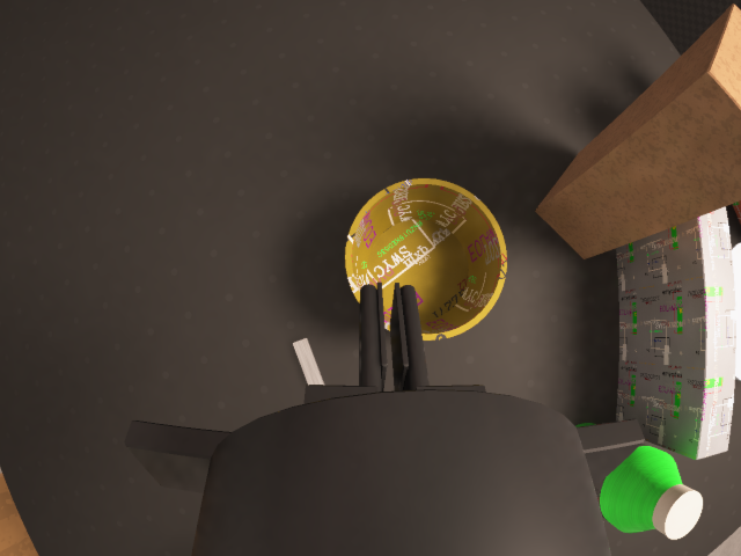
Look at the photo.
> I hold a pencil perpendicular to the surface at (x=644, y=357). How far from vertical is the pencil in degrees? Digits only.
90
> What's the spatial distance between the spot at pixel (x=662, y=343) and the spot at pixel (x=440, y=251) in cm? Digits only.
18
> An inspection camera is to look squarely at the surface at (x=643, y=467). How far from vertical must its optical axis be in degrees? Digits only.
60
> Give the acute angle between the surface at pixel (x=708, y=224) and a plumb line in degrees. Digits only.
90
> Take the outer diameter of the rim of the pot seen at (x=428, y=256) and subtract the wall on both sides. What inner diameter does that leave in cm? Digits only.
9
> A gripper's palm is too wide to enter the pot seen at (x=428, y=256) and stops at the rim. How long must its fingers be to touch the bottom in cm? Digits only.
5
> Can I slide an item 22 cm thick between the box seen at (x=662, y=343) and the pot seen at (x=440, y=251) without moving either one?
No
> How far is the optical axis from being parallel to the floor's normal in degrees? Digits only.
7
